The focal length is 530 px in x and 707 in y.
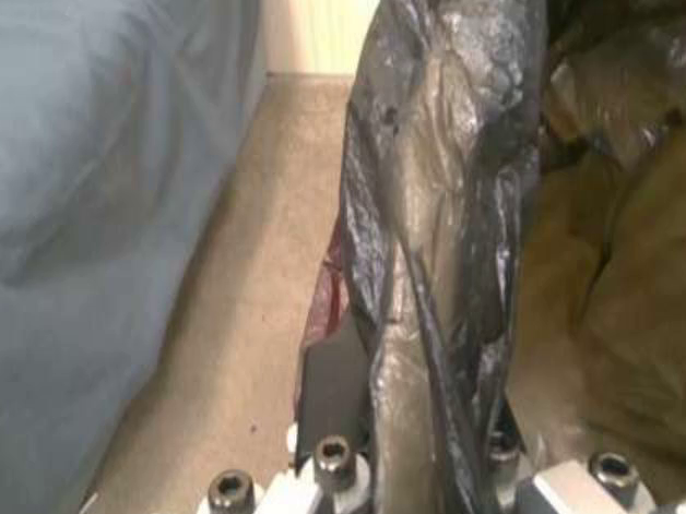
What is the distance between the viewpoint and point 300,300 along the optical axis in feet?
2.34

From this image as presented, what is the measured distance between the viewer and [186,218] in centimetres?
58.4

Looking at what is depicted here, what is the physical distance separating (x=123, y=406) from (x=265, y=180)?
440mm

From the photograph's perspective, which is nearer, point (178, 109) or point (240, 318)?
point (178, 109)

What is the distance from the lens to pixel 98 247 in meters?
0.45

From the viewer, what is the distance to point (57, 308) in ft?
1.31

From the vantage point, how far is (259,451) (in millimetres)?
585

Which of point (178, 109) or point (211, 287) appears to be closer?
point (178, 109)

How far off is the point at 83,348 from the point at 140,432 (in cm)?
21.5

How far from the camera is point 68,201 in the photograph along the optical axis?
0.42 metres

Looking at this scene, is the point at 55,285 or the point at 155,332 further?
the point at 155,332

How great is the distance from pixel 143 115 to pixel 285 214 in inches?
12.45

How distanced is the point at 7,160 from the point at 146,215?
0.14 meters

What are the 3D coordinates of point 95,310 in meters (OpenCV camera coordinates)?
(-0.203, 0.034, 0.439)

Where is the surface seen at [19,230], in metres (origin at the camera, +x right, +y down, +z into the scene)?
(-0.227, -0.013, 0.376)

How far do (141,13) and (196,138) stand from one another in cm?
11.4

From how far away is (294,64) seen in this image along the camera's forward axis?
1.01 metres

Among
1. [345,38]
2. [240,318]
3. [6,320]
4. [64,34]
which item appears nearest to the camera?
[6,320]

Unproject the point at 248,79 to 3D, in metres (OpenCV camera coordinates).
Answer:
(-0.140, -0.196, 0.815)

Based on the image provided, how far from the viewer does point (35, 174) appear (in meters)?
0.40

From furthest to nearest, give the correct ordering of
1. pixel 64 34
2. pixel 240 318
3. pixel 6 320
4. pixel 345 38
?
pixel 345 38
pixel 240 318
pixel 64 34
pixel 6 320

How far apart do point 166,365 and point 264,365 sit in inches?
4.94

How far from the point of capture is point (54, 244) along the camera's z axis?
40.1 centimetres
